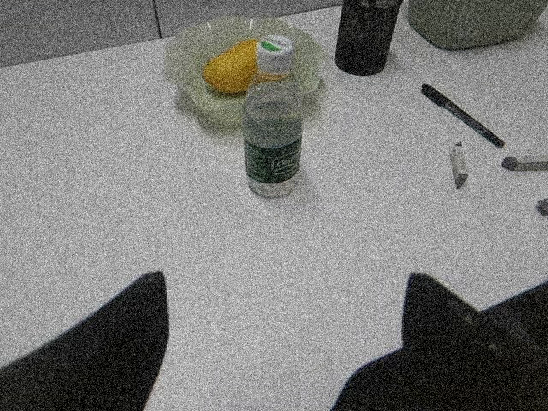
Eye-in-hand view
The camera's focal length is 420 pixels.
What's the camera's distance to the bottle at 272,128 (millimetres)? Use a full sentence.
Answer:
In this image, the depth of the bottle at 272,128 is roughly 378 millimetres.
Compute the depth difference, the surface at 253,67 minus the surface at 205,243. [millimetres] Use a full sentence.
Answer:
Measured from the camera, the surface at 253,67 sits behind the surface at 205,243 by 127 millimetres.
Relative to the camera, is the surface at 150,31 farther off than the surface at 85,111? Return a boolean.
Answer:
true
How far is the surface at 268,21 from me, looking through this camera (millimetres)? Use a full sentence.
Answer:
The z-distance from the camera to the surface at 268,21 is 605 millimetres.
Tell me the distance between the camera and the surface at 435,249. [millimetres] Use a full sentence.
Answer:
The surface at 435,249 has a depth from the camera of 410 millimetres.
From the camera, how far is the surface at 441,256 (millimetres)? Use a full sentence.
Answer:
Relative to the camera, the surface at 441,256 sits at a depth of 405 millimetres.
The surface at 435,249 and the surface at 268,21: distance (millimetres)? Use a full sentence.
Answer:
Going straight from the surface at 435,249 to the surface at 268,21 covers 394 millimetres.
